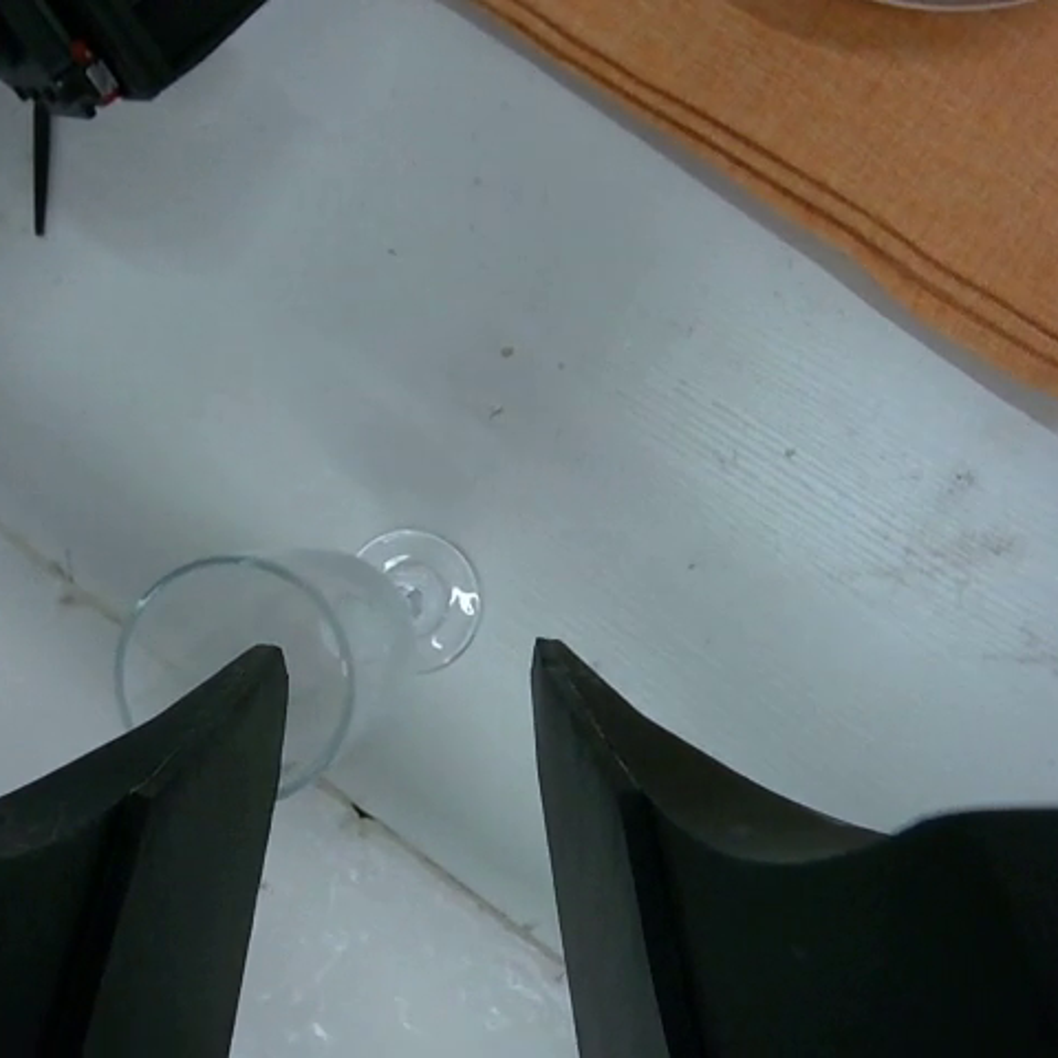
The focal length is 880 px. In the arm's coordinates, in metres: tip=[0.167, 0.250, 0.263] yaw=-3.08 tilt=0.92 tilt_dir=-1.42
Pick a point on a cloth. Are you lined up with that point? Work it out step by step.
Cloth: at (955, 148)
Going straight down, the gripper lands at: (493, 599)
Gap right in the picture ≈ 0.192 m
Gap up in the picture ≈ 0.182 m
Picture right, in the arm's axes = (cos(yaw), sin(yaw)) = (cos(-3.08), sin(-3.08)) = (-0.998, -0.062)
Picture up, in the arm's axes = (-sin(yaw), cos(yaw)) = (0.062, -0.998)
Move = gap right · picture right + gap up · picture up = 0.192 · (-0.998, -0.062) + 0.182 · (0.062, -0.998) = (-0.180, -0.194) m
Goal = tip + move = (0.167, 0.250) + (-0.180, -0.194) = (-0.013, 0.056) m
Distance to move = √((-0.180)² + (-0.194)²) = 0.265 m
Lined up (within 0.02 m)? 0.265 ≥ 0.02, so no
